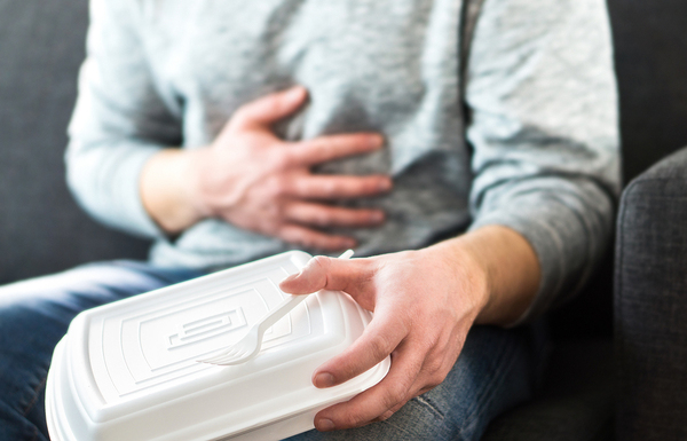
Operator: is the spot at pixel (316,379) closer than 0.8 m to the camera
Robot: yes
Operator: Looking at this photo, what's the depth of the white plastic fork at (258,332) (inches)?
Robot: around 20.6 in
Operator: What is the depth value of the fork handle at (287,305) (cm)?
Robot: around 54.3 cm
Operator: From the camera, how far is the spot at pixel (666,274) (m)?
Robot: around 0.629 m
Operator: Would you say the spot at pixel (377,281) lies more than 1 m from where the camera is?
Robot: no
